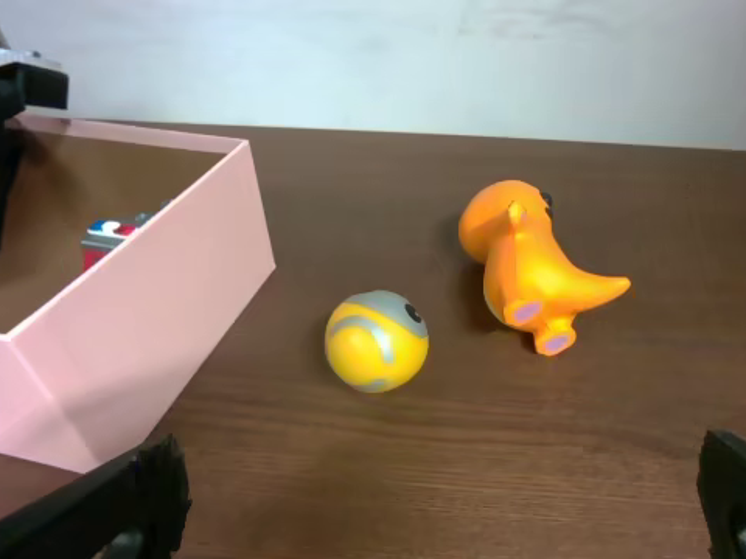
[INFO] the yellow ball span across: 5.6cm
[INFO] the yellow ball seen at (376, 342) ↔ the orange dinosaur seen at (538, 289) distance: 10.3cm
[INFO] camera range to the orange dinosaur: 30.6cm
